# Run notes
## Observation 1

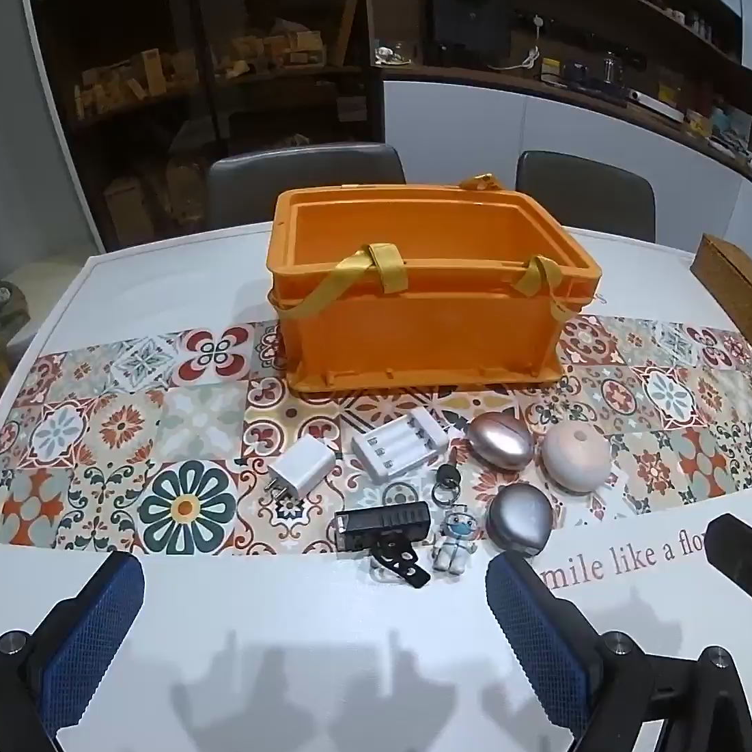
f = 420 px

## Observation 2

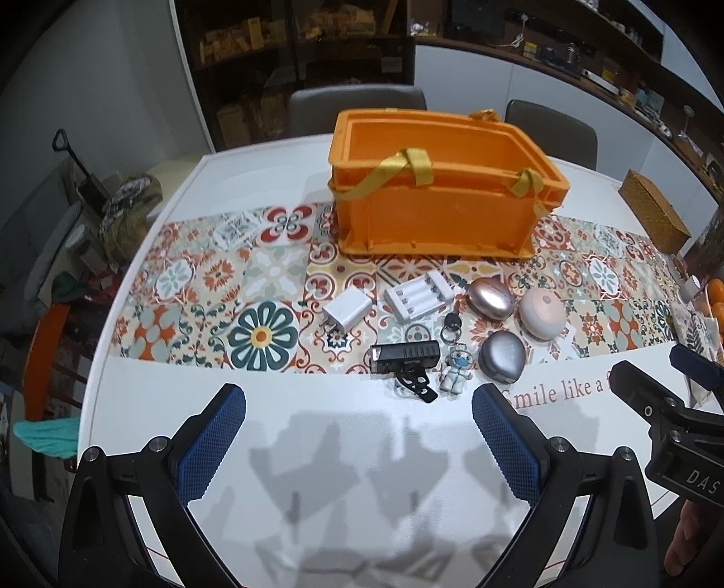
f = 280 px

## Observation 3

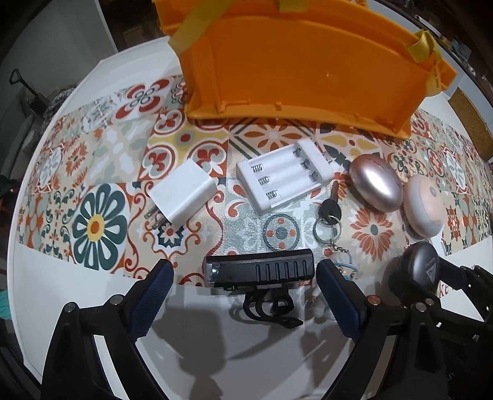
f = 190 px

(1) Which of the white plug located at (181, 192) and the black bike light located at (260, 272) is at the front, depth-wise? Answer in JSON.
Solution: {"value": "black bike light"}
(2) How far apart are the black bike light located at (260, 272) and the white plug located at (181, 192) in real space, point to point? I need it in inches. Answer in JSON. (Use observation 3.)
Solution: {"value_in": 3.2}
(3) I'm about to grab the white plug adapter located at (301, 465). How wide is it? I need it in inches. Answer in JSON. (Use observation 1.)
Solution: {"value_in": 1.5}
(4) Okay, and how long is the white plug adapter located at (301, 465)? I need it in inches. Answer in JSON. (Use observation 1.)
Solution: {"value_in": 2.1}
